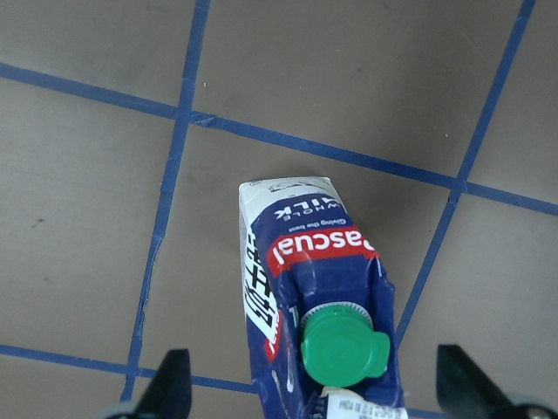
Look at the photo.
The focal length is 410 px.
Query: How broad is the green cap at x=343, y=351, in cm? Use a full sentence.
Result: The real width of the green cap at x=343, y=351 is roughly 3.4 centimeters.
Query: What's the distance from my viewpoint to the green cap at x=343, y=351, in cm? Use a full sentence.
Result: The green cap at x=343, y=351 has a depth from the camera of 15.6 centimeters.
